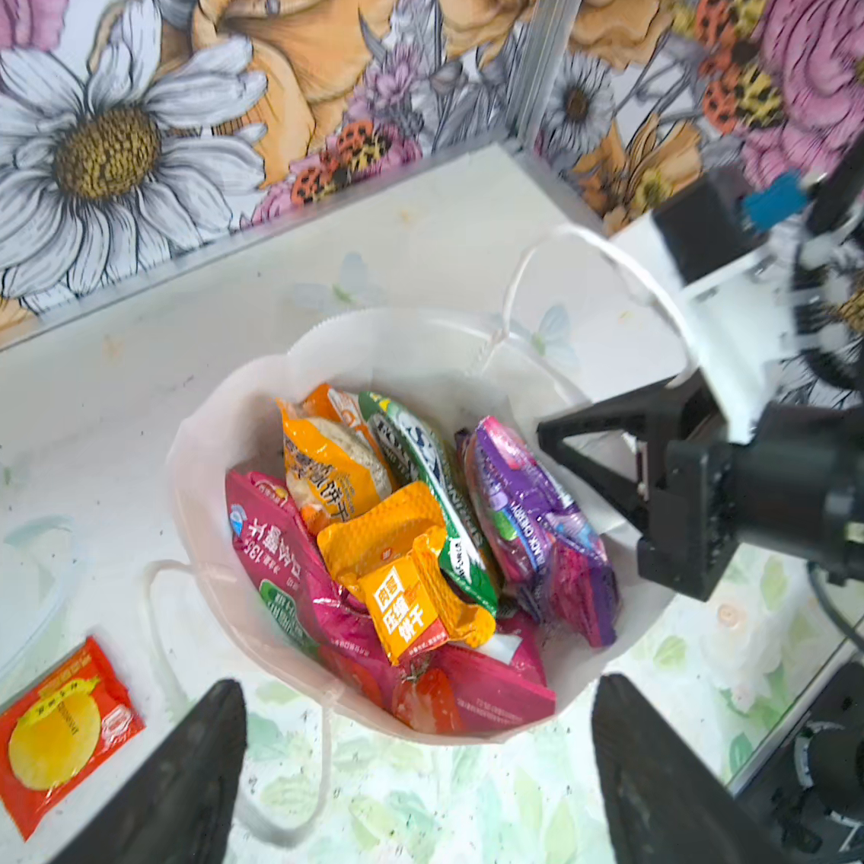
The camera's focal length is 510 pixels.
If you index the photo as a matrix with rows counted from the top, does the yellow circle near (x=54, y=737) sit in a later row than the large pink packet near (x=291, y=573)?
=> yes
With the camera's rightward direction counted as positive, is the sideways correction the gripper needs to line up with the large pink packet near (x=291, y=573) positive or negative?
=> negative
In a frame centered on the large pink packet near (x=291, y=573) with image x pointing right, is the x coordinate of the yellow circle near (x=54, y=737) negative or positive?
=> negative
Reading the image line by line, starting at the top like a page of text, which of the yellow circle near (x=54, y=737) or the large pink packet near (x=291, y=573) comes later?
=> the yellow circle
